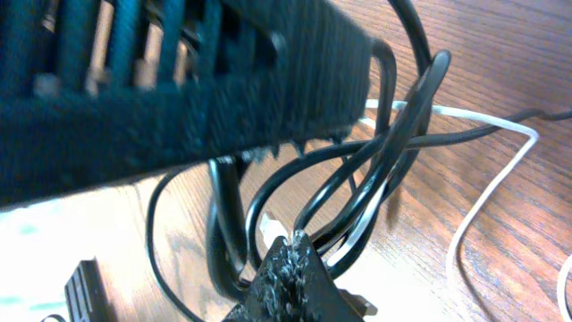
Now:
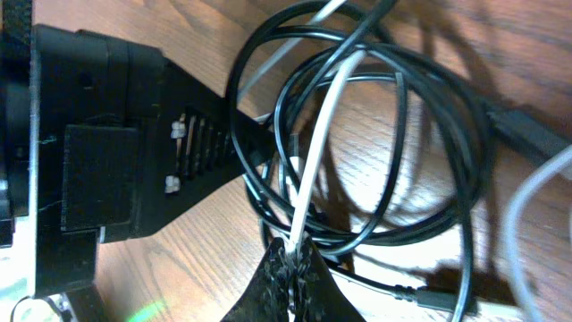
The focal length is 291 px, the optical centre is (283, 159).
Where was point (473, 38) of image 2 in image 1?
[509, 224]
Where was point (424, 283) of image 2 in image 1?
out of view
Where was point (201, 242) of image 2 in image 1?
hidden
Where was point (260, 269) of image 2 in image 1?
on the gripper
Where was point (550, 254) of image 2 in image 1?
out of view
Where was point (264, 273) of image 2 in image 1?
on the gripper
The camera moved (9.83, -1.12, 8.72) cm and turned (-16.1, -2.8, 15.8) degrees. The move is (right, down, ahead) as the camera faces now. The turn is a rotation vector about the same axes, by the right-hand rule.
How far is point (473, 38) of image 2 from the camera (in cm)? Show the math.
Same point in image 1: (509, 224)
Lens distortion: small
Corrected for the turn = (509, 224) rotated by (16.1, 2.8, -15.8) degrees = (533, 74)
Parallax in x = 533 - 473 = 60 px
Pixels from centre = 533 - 283 = 250 px
Depth = (focal length × move right - pixels from centre × move ahead) / parallax = (291 × 9.83 - 250 × 8.72) / 60 = (2860.53 - 2180) / 60 = 680.53 / 60 = 11.3 cm
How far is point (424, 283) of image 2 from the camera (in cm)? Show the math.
Same point in image 1: out of view, so can't triangulate
Depth ≈ 12.8 cm
